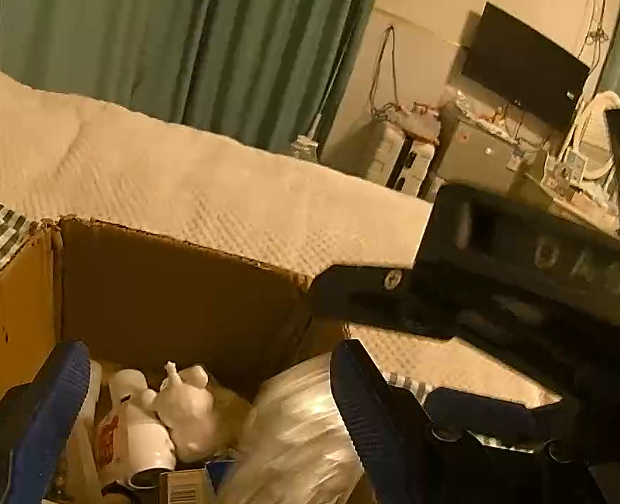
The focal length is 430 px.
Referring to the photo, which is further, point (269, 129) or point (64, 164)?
point (269, 129)

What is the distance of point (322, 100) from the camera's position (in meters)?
2.27

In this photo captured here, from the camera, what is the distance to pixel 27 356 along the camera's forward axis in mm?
255

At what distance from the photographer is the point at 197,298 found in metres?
0.31

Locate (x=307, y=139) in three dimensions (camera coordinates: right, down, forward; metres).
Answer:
(-0.002, -0.623, 2.373)

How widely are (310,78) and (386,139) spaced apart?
0.63m

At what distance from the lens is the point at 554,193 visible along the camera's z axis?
1.89 m

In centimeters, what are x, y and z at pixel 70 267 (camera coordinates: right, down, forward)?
(-17.7, 1.3, 28.8)

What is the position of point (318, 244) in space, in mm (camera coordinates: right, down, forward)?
(10, -9, 545)

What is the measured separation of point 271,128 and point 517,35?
1.49m

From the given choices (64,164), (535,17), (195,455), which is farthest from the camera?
(535,17)

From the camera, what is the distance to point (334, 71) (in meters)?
2.19

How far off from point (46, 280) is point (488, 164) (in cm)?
209.7

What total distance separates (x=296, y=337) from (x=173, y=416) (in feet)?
0.36

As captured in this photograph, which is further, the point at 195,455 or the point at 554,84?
the point at 554,84

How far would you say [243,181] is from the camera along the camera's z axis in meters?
0.59

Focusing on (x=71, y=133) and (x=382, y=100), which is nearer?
(x=71, y=133)

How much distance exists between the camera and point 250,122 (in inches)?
88.69

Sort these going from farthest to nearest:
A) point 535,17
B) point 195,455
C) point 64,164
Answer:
point 535,17, point 64,164, point 195,455

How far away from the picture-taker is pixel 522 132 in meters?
2.13

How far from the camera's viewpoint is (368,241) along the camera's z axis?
0.58 meters

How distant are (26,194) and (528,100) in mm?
2386

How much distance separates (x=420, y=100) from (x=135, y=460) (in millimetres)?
2285
